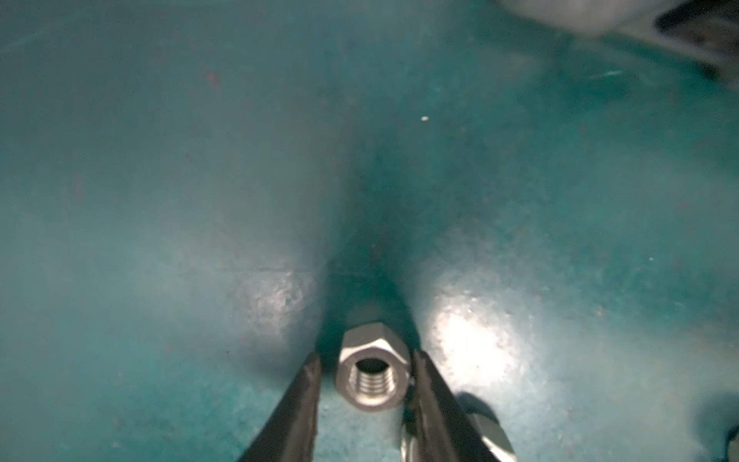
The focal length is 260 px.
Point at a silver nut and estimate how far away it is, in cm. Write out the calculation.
Location: (373, 372)
Edge pixels: (338, 361), (409, 372)
Size in pixels = √((409 − 338)² + (372 − 361)²) = 72 px
Actual size ≈ 2.4 cm
Depth = focal length × actual size ÷ size in pixels = 260 × 2.4 ÷ 72 = 8.7 cm
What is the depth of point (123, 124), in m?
0.083
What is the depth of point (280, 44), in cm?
7.8
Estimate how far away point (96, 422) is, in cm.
10.5
